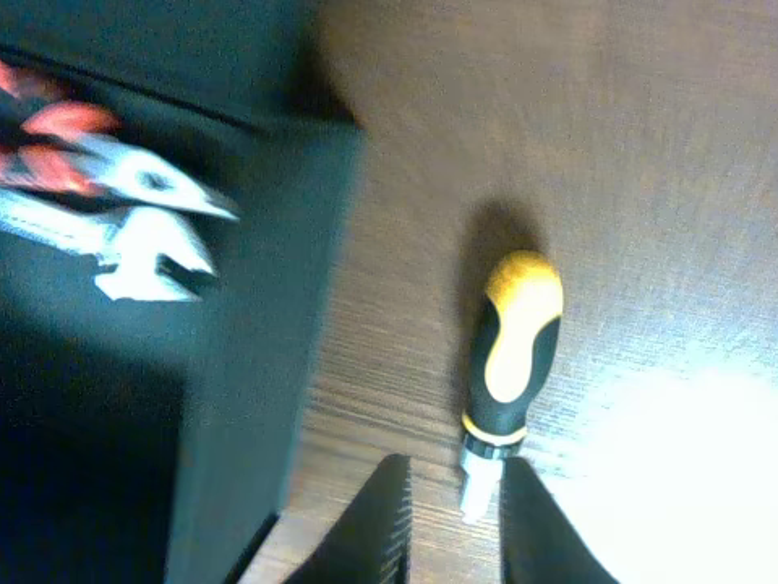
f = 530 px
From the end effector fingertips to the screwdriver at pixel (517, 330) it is three inches.
